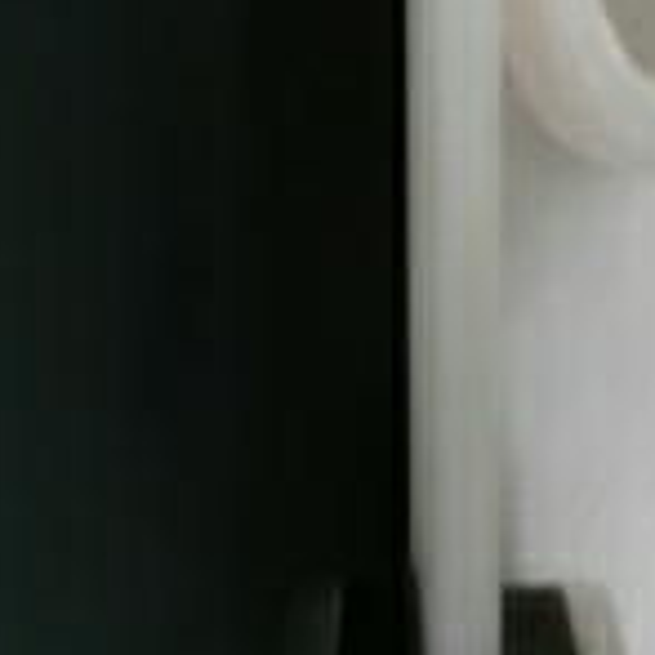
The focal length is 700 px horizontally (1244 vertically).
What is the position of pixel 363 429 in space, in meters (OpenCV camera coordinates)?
(0.005, 0.008, 0.096)

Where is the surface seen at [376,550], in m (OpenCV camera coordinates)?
(0.007, 0.017, 0.098)

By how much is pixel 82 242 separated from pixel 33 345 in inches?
0.40

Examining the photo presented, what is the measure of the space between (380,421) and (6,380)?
49mm

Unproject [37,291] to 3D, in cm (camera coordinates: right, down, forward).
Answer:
(-3.7, -0.3, 9.6)

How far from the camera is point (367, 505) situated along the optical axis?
0.10 metres

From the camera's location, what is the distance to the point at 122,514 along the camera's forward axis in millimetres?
99

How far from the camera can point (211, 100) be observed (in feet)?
0.30

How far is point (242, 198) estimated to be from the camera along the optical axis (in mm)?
93

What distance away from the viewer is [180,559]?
3.90 inches

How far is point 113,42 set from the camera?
0.09m

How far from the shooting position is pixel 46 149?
9.4 cm

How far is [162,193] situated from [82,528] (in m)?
0.03

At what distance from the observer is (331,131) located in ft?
0.30

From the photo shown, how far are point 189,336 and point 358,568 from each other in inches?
1.14

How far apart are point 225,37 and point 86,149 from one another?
0.02m

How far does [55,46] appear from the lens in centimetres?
9.3

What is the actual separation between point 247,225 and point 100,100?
0.067 ft
